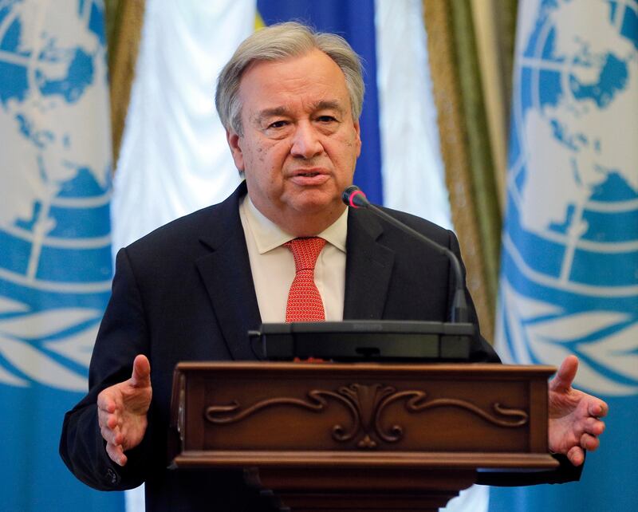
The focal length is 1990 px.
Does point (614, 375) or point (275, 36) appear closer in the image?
point (275, 36)

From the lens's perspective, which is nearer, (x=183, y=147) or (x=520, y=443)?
(x=520, y=443)

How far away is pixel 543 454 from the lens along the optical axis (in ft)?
11.0

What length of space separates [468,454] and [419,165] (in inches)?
197

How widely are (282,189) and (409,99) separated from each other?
3.28 m

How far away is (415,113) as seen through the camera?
8297 mm

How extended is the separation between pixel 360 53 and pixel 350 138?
2907 millimetres

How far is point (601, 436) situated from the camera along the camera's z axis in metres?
7.46

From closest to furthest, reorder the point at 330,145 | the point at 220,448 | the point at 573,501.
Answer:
the point at 220,448, the point at 330,145, the point at 573,501

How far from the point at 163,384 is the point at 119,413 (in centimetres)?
78

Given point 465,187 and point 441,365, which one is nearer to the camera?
point 441,365

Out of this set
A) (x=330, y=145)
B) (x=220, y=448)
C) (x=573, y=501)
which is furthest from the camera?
(x=573, y=501)

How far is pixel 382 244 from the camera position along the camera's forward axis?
5.16 m

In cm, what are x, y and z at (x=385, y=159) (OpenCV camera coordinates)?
(28, -40, 827)

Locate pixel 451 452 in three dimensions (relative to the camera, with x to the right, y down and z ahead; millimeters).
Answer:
(222, 329, 3326)

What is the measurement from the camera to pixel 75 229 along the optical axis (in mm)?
7496

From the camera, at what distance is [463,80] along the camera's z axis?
8109 mm

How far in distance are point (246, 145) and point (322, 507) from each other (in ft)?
6.40

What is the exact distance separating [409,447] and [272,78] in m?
2.04

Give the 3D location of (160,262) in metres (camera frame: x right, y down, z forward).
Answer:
(-0.40, 0.02, 4.98)

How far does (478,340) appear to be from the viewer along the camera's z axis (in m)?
4.99

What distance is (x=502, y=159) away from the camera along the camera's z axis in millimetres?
8078

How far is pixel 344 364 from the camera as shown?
3.33 meters
